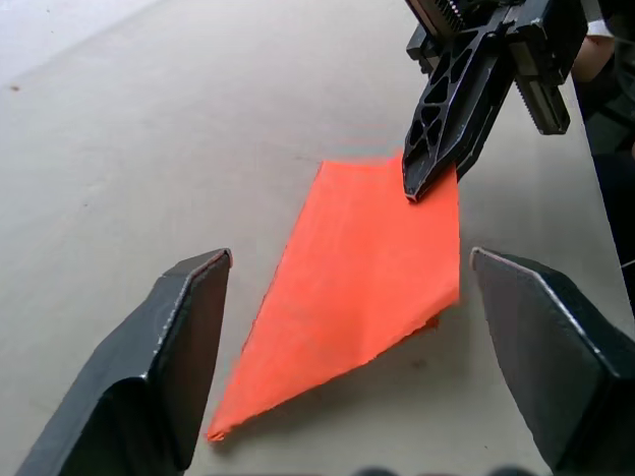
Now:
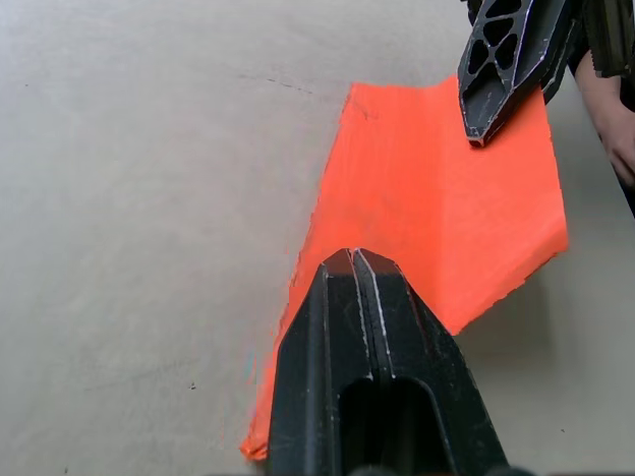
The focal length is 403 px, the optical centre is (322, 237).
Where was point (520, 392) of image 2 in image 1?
[477, 422]
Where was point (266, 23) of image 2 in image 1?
[318, 112]
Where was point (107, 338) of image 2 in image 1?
hidden
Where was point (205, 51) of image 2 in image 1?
[269, 135]
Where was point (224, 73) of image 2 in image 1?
[281, 153]
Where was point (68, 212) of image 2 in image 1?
[165, 250]
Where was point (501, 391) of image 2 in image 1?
[460, 419]
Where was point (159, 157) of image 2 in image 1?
[227, 216]
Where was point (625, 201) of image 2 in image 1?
[616, 278]
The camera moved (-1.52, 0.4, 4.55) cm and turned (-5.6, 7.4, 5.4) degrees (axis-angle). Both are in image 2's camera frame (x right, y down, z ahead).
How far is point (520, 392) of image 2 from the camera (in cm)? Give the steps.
In image 1: (477, 422)
Lens distortion: small
Corrected for the turn = (477, 422) rotated by (5.6, -7.4, -5.4) degrees = (429, 358)
Disparity in x = 429 - 520 = -91 px
Pixels from centre = 429 - 322 = 107 px
Depth = (focal length * move right - pixels from centre * move ahead) / disparity = (403 * (-1.52) - 107 * 4.55) / (-91) = (-612.56 - 486.85) / (-91) = -1099.41 / (-91) = 12.1 cm
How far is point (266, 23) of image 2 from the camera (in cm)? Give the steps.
In image 1: (318, 112)
Lens distortion: small
Corrected for the turn = (318, 112) rotated by (5.6, -7.4, -5.4) degrees = (250, 69)
Disparity in y = 69 - 23 = 46 px
Pixels from centre = 69 - 237 = -168 px
Depth = (focal length * move down - pixels from centre * move ahead) / disparity = (403 * 0.4 - (-168) * 4.55) / 46 = (161.2 - (-764.4)) / 46 = 925.6 / 46 = 20.1 cm
